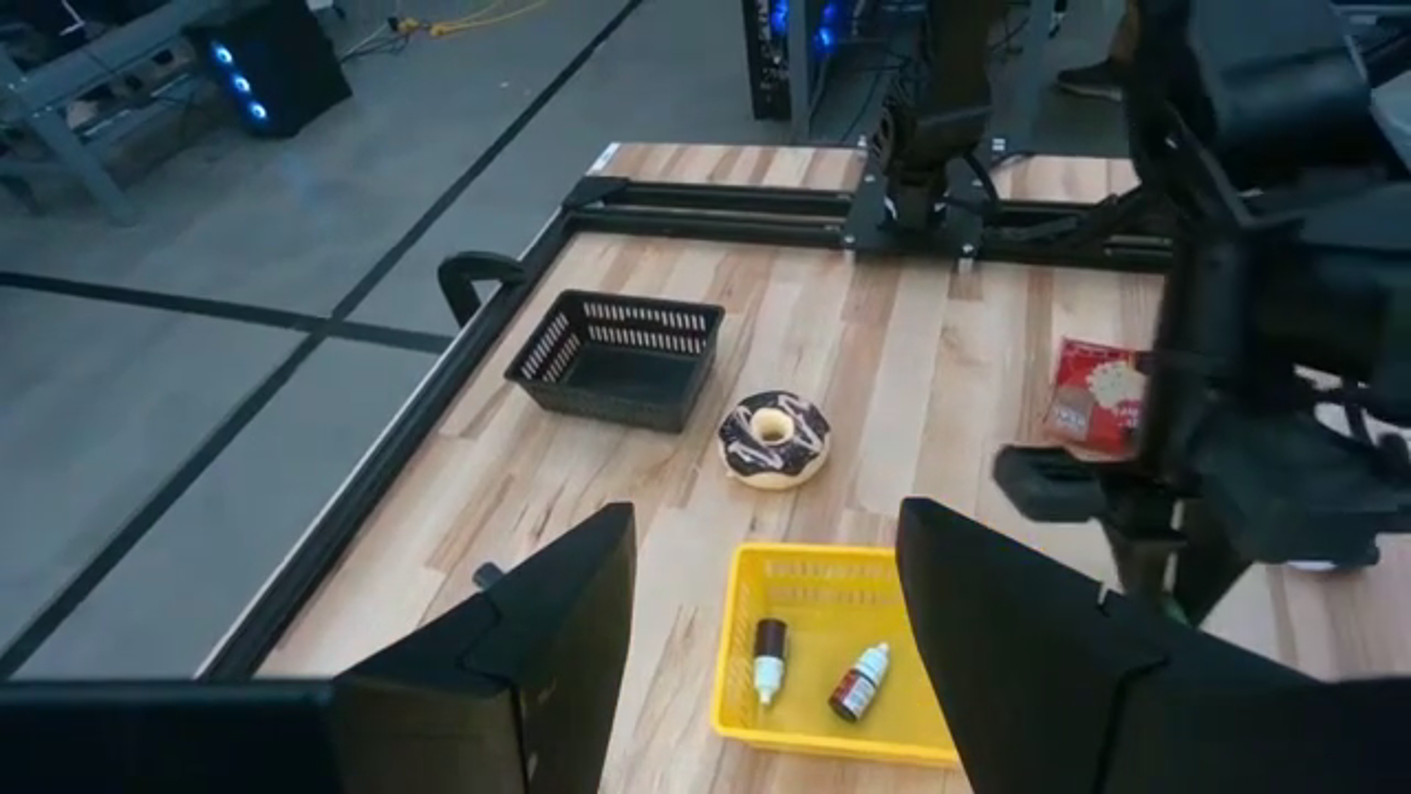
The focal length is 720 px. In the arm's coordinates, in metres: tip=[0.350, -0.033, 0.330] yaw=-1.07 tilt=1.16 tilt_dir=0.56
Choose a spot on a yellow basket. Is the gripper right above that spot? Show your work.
Yellow basket: pixel (825, 587)
Spot straight below the gripper: below the picture
Error right in the picture ≈ 0.017 m
Error up in the picture ≈ 0.180 m
Picture right, in the arm's axes = (cos(yaw), sin(yaw)) = (cos(-1.07), sin(-1.07)) = (0.480, -0.877)
Picture up, in the arm's axes = (-sin(yaw), cos(yaw)) = (0.877, 0.480)
Move = error right · picture right + error up · picture up = 0.017 · (0.480, -0.877) + 0.180 · (0.877, 0.480) = (0.166, 0.071) m
Goal = tip + move = (0.350, -0.033) + (0.166, 0.071) = (0.516, 0.038) m
Distance to move = √(0.166² + 0.071²) = 0.181 m
Lined up (within 0.02 m)? 0.181 ≥ 0.02, so no
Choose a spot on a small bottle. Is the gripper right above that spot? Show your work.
Small bottle: pixel (854, 693)
Spot straight below the gripper: below the picture
Error right in the picture ≈ 0.027 m
Error up in the picture ≈ 0.113 m
Picture right, in the arm's axes = (cos(yaw), sin(yaw)) = (cos(-1.07), sin(-1.07)) = (0.480, -0.877)
Picture up, in the arm's axes = (-sin(yaw), cos(yaw)) = (0.877, 0.480)
Move = error right · picture right + error up · picture up = 0.027 · (0.480, -0.877) + 0.113 · (0.877, 0.480) = (0.112, 0.031) m
Goal = tip + move = (0.350, -0.033) + (0.112, 0.031) = (0.462, -0.002) m
Distance to move = √(0.112² + 0.031²) = 0.116 m
Lined up (within 0.02 m)? 0.116 ≥ 0.02, so no
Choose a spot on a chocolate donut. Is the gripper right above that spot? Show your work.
Chocolate donut: pixel (777, 428)
Spot straight below the gripper: below the picture
Error right in the picture ≈ -0.004 m
Error up in the picture ≈ 0.309 m
Picture right, in the arm's axes = (cos(yaw), sin(yaw)) = (cos(-1.07), sin(-1.07)) = (0.480, -0.877)
Picture up, in the arm's axes = (-sin(yaw), cos(yaw)) = (0.877, 0.480)
Move = error right · picture right + error up · picture up = -0.004 · (0.480, -0.877) + 0.309 · (0.877, 0.480) = (0.269, 0.152) m
Goal = tip + move = (0.350, -0.033) + (0.269, 0.152) = (0.619, 0.119) m
Distance to move = √(0.269² + 0.152²) = 0.309 m
Lined up (within 0.02 m)? 0.309 ≥ 0.02, so no
